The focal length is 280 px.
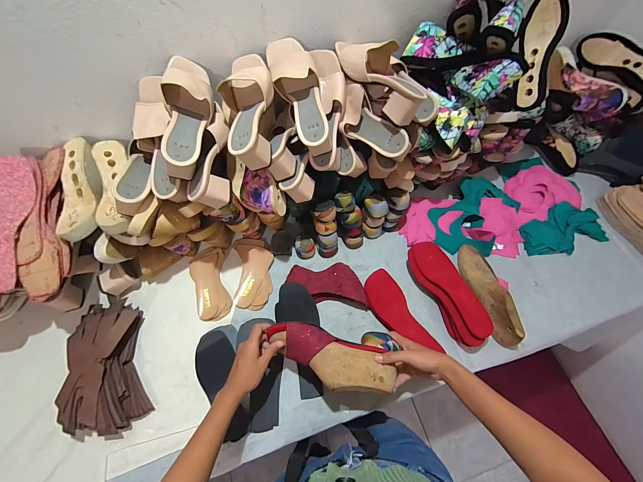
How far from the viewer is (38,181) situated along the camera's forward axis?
55.4cm

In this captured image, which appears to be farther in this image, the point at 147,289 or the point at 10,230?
the point at 147,289

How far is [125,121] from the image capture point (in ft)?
1.939

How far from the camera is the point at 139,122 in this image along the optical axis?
51.6cm

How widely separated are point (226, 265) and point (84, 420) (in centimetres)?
38.2

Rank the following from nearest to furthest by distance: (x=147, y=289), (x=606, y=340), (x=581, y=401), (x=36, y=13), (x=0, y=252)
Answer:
(x=36, y=13) → (x=0, y=252) → (x=147, y=289) → (x=606, y=340) → (x=581, y=401)

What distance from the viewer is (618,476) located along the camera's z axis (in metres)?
1.093

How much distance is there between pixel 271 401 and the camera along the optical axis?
1.862 ft

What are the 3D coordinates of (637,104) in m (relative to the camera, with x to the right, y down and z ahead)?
(0.793, -0.342, 0.698)

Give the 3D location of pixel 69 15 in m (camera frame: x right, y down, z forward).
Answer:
(-0.387, -0.347, 0.428)

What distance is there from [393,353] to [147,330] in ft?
1.791

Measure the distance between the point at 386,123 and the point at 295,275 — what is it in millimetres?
389

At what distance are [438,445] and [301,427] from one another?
94.0 cm

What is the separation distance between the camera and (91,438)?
1.759 ft

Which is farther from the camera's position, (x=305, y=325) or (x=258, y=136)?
(x=305, y=325)

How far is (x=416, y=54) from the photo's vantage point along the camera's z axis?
1.883 feet

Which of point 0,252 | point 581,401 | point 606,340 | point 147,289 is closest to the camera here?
point 0,252

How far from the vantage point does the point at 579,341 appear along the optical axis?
1.057 m

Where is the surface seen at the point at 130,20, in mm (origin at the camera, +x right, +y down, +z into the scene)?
(-312, -360, 456)

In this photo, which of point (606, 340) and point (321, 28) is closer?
point (321, 28)

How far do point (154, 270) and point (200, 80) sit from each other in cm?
43.7

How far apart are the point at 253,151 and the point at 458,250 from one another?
1.839 feet

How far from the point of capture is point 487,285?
2.053ft
